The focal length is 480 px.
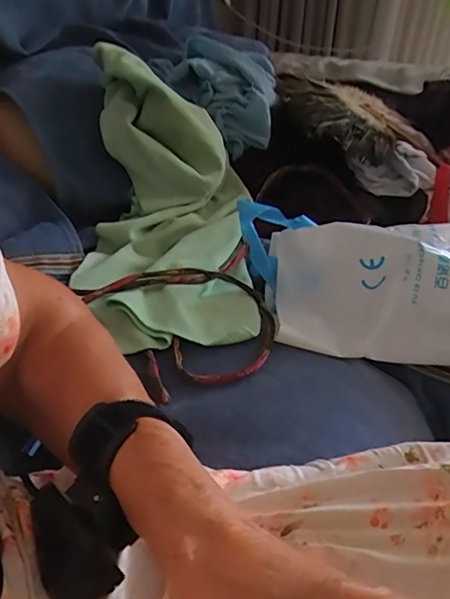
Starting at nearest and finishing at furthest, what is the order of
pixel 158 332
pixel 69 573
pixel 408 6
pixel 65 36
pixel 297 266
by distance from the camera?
pixel 69 573
pixel 158 332
pixel 297 266
pixel 65 36
pixel 408 6

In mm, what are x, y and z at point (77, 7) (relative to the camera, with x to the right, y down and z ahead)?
(-272, -539, 878)

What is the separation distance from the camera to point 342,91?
33.03 inches

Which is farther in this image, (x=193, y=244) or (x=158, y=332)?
(x=193, y=244)

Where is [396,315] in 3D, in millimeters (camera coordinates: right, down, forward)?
(183, 17, 508)

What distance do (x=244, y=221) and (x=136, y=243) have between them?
0.552 ft

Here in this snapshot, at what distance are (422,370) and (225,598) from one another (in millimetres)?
412

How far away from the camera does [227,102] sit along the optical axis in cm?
73.9

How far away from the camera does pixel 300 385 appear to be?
44.4 cm

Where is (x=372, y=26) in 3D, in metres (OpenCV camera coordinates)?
(0.495, -0.917, 1.597)

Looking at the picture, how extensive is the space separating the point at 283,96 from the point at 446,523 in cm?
66.0

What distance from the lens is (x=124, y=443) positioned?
0.758 feet

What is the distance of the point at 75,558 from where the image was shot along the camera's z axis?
24.1cm

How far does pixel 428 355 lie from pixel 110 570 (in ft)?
1.238

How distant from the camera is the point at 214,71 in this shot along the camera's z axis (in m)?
0.735

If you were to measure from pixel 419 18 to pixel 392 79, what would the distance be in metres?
0.418

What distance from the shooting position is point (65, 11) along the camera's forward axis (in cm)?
84.1

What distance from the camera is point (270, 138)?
751 millimetres

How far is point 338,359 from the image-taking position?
1.594 feet

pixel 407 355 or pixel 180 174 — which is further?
pixel 180 174

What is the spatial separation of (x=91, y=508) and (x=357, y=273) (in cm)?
38.8

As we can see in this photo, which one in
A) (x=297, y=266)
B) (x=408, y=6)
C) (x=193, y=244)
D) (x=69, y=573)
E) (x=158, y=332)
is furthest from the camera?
(x=408, y=6)
